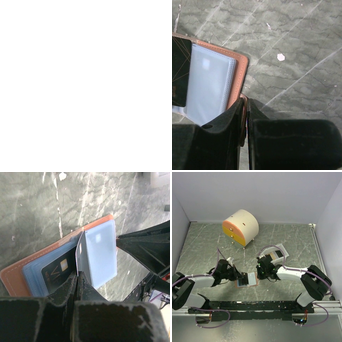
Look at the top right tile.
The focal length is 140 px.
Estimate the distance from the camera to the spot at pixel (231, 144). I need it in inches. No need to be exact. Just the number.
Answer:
3
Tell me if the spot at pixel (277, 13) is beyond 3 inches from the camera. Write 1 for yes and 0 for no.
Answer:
1
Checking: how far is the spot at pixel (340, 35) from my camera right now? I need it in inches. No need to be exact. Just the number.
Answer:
5
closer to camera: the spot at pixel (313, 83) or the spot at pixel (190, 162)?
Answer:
spot at pixel (190, 162)
